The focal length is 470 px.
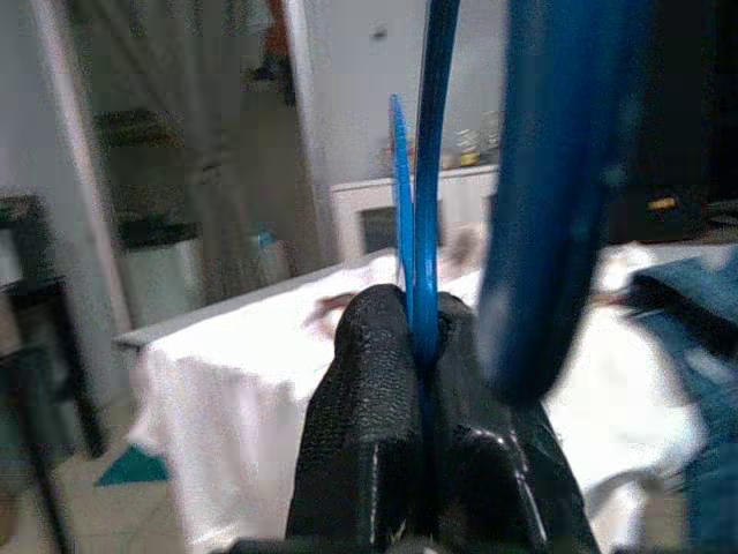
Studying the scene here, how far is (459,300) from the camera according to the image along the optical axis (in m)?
0.084

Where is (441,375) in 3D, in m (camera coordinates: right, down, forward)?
(0.010, 0.014, 0.068)

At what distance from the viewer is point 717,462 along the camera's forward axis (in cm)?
27.6

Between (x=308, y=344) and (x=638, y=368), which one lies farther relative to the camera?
(x=308, y=344)

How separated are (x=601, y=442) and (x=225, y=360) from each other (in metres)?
0.419

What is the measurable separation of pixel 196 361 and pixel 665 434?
48.5cm

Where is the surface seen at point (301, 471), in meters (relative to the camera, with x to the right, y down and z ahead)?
(-0.009, 0.025, 0.061)

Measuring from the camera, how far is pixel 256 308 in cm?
75.1

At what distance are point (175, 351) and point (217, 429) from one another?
0.127 meters

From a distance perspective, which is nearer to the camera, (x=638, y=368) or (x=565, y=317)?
(x=565, y=317)

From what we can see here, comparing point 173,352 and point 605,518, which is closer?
point 605,518

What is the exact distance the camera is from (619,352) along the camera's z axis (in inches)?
14.04

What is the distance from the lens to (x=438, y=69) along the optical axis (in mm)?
80

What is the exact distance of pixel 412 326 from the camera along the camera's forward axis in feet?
0.253

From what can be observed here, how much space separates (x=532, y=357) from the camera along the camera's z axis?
0.061 meters

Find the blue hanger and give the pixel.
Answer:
(423, 173)

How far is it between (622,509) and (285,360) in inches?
14.15

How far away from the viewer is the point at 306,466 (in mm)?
60
